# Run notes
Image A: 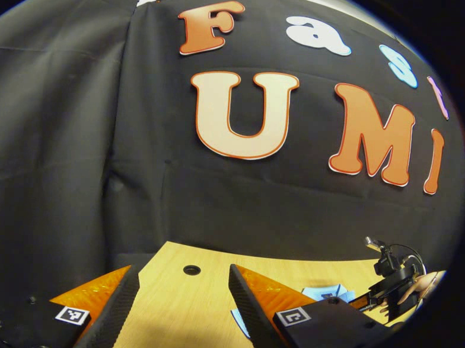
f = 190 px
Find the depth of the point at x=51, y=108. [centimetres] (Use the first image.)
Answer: Around 28.5 centimeters.
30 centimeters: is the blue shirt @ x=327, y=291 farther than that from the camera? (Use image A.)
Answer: Yes.
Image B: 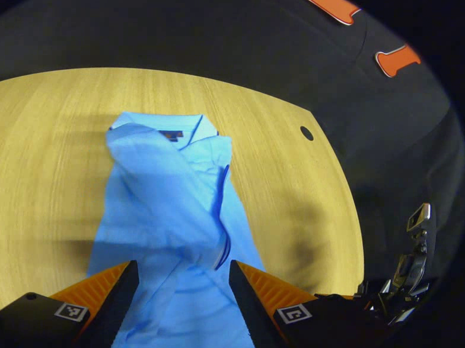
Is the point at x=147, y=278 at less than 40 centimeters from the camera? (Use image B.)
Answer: Yes.
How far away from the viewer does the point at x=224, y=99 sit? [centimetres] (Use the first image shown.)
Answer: Around 56.4 centimeters.
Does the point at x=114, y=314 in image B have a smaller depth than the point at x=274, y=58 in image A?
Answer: Yes.
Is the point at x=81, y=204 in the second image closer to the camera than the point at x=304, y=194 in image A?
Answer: Yes.
